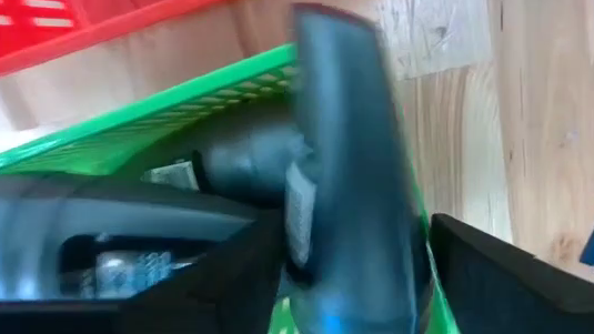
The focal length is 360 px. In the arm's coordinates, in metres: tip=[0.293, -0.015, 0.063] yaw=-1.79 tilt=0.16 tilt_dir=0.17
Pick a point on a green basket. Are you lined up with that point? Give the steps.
Green basket: at (190, 107)
Going straight down, the gripper lands at: (358, 226)
Error right in the image ≈ -0.052 m
Error up in the image ≈ 0.036 m
Image right, in the arm's axes = (cos(yaw), sin(yaw)) = (cos(-1.79), sin(-1.79)) = (-0.217, -0.976)
Image up, in the arm's axes = (-sin(yaw), cos(yaw)) = (0.976, -0.217)
Move = error right × image right + error up × image up = -0.052 × (-0.217, -0.976) + 0.036 × (0.976, -0.217) = (0.046, 0.043) m
New position = tip + move = (0.293, -0.015) + (0.046, 0.043) = (0.339, 0.028) m
Distance to move = √(0.046² + 0.043²) = 0.063 m
Lined up (within 0.02 m)? 0.063 ≥ 0.02, so no
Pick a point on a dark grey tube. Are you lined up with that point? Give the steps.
Dark grey tube: at (350, 184)
Going straight down, the gripper lands at: (358, 226)
Error right in the image ≈ -0.002 m
Error up in the image ≈ 0.019 m
Image right, in the arm's axes = (cos(yaw), sin(yaw)) = (cos(-1.79), sin(-1.79)) = (-0.217, -0.976)
Image up, in the arm's axes = (-sin(yaw), cos(yaw)) = (0.976, -0.217)
Move = error right × image right + error up × image up = -0.002 × (-0.217, -0.976) + 0.019 × (0.976, -0.217) = (0.019, -0.002) m
New position = tip + move = (0.293, -0.015) + (0.019, -0.002) = (0.312, -0.017) m
Distance to move = √(0.019² + (-0.002)²) = 0.019 m
Lined up (within 0.02 m)? 0.019 < 0.02, so yes
